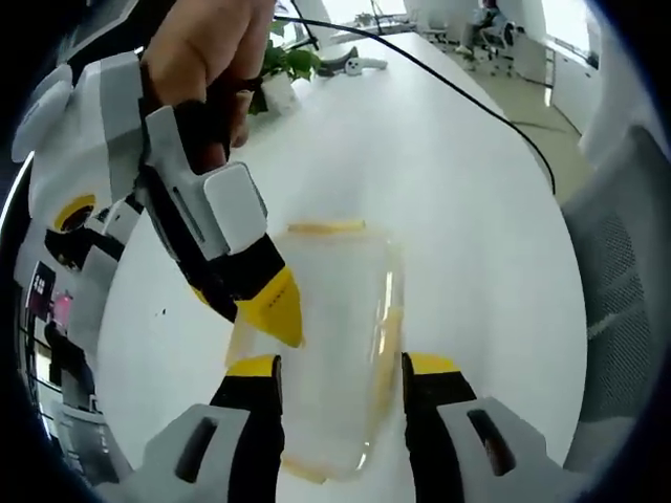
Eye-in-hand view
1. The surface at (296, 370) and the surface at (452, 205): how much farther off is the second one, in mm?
31 millimeters
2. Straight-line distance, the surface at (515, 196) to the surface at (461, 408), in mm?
251 millimeters
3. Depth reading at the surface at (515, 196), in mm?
197 millimeters
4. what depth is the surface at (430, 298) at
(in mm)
184 millimeters
